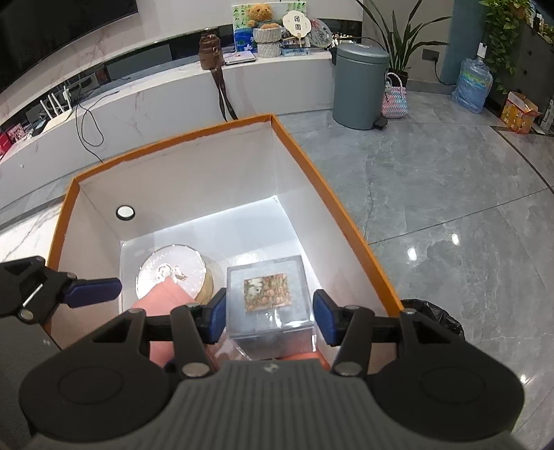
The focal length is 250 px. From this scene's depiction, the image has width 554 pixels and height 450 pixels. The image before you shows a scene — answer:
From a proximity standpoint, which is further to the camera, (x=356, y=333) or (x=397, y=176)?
(x=397, y=176)

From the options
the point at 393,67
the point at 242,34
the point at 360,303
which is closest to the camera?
the point at 360,303

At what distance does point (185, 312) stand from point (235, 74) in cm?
122.1

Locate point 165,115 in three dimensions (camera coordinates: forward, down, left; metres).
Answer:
(1.100, -0.574, 0.528)

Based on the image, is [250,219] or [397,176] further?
[397,176]

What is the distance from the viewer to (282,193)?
0.286 meters

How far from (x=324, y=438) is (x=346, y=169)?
1022 millimetres

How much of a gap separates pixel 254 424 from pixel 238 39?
1.490 m

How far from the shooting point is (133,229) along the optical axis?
0.284 m

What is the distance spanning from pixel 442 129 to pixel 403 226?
2.885ft

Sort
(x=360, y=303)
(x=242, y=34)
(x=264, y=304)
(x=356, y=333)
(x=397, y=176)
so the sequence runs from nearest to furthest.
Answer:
(x=356, y=333) < (x=264, y=304) < (x=360, y=303) < (x=397, y=176) < (x=242, y=34)

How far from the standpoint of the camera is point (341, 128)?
1.161m

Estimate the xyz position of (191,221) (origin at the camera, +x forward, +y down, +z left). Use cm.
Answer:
(30.6, -1.4, 10.0)

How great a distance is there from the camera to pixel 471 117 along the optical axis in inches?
51.69

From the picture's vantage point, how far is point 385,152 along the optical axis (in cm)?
104.0

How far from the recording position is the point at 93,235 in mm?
225

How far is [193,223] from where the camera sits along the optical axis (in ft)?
0.999

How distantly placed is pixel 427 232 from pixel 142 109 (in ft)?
4.353

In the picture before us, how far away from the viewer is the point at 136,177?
0.234 metres

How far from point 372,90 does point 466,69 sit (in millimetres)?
1163

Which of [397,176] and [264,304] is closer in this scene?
[264,304]

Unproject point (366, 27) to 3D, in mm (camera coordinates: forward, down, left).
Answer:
(1117, -1230, -559)

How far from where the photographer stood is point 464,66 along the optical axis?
1236 mm
